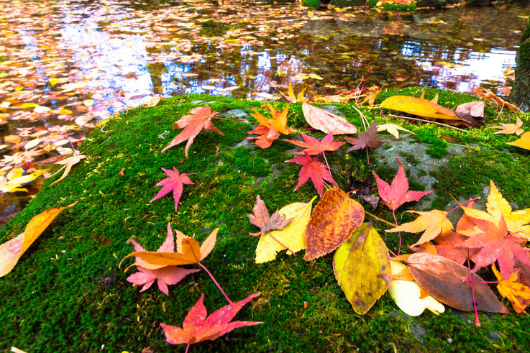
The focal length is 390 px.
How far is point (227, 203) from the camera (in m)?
0.309
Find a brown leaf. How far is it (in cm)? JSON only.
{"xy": [452, 283], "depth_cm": 24.2}
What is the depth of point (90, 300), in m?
0.251
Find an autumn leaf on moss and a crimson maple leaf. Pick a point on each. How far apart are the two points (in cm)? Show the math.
Autumn leaf on moss: at (16, 246), depth: about 28.5 cm
Crimson maple leaf: at (206, 324), depth: about 22.7 cm
Difference across the image: about 15.8 cm
Depth difference = 28.5 - 22.7 = 5.8 cm
Total distance = sqrt(difference across the image^2 + depth difference^2) = sqrt(15.8^2 + 5.8^2) = 16.8 cm
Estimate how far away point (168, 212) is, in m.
0.305
